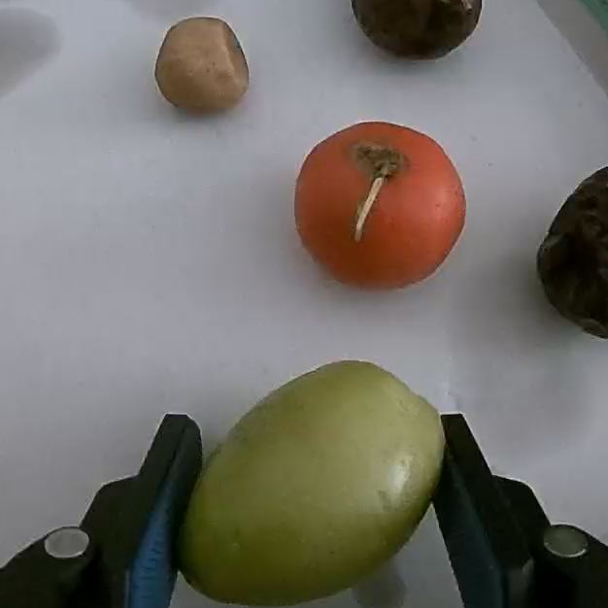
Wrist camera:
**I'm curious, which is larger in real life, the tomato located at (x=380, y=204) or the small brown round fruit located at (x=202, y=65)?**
the tomato

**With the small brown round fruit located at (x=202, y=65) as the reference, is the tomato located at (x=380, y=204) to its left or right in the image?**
right

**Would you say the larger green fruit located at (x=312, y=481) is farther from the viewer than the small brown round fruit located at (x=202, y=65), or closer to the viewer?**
closer

